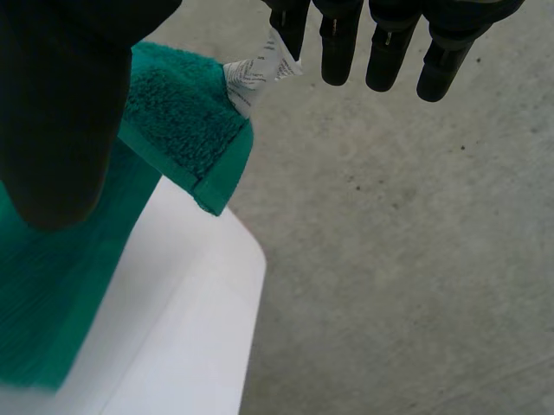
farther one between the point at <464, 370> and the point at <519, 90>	the point at <464, 370>
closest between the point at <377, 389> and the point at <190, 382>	the point at <190, 382>
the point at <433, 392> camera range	0.755m
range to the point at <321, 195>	0.607m
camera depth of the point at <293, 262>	0.661m
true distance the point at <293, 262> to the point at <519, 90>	0.468m
